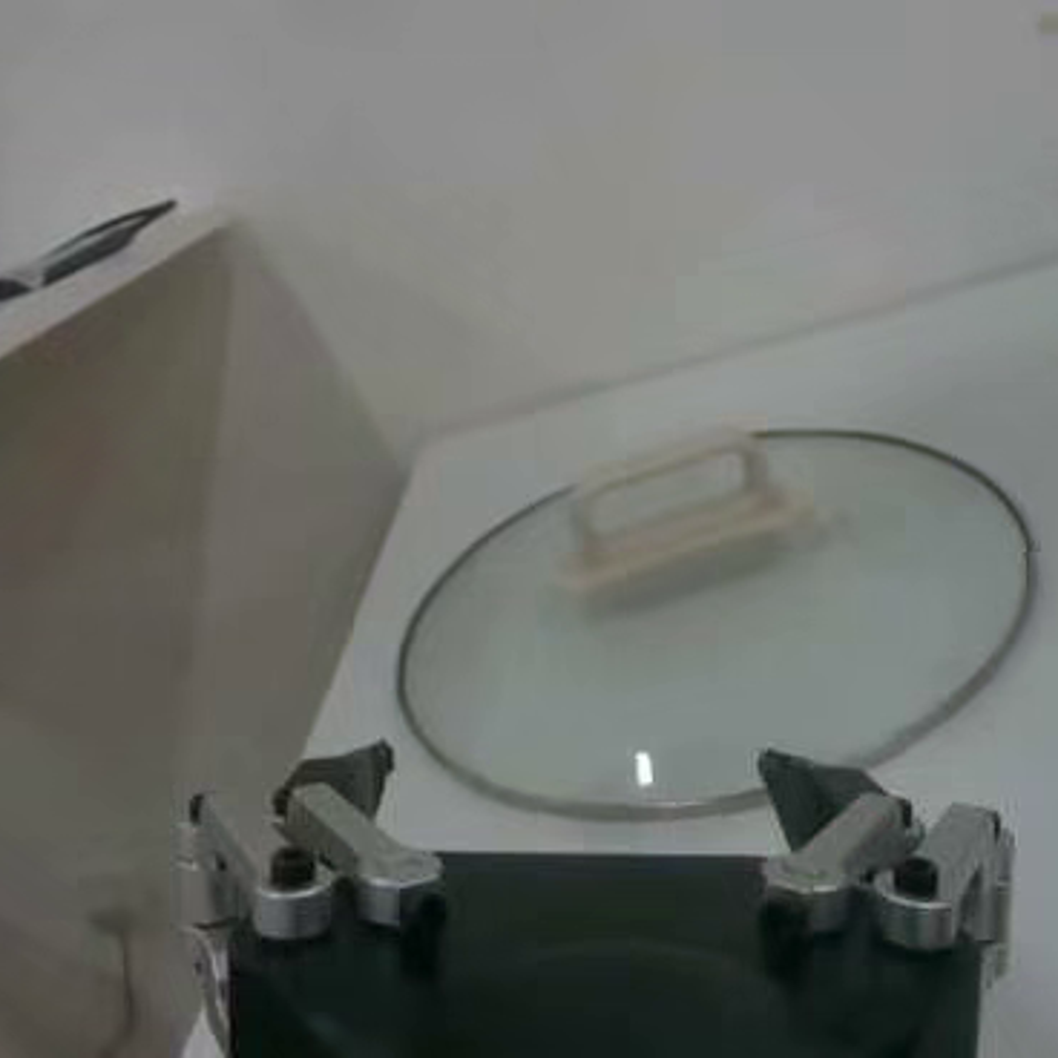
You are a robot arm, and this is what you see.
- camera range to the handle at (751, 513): 16.1 inches
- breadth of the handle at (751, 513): 1.8 inches
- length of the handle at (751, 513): 3.5 inches
